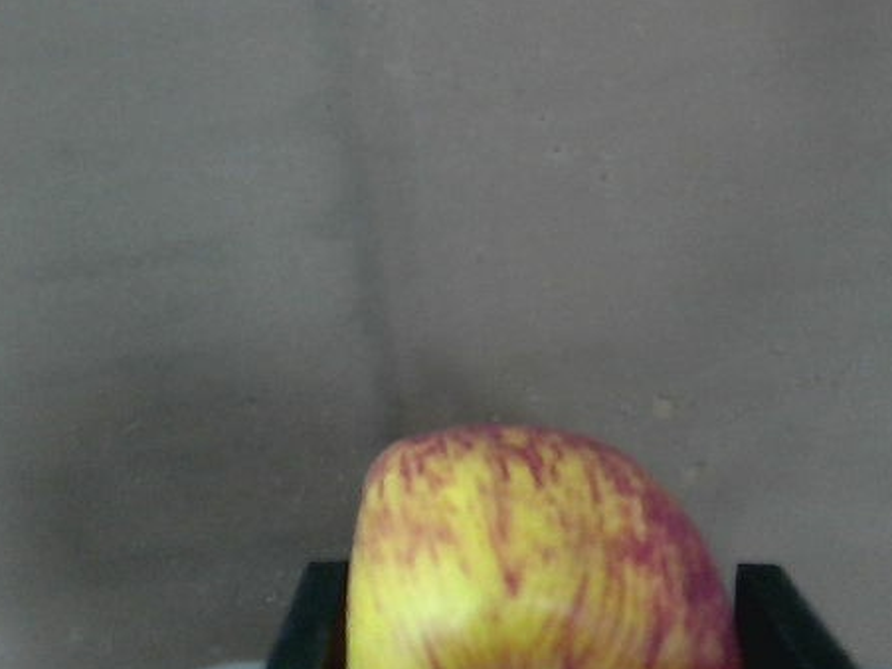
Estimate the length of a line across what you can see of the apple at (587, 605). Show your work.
Real size: about 5.3 cm
Edges: (349, 605), (728, 605)
Size in pixels = 728 - 349 = 379 px
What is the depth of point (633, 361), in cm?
16.6
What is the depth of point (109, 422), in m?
0.17
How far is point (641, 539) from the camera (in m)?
0.13
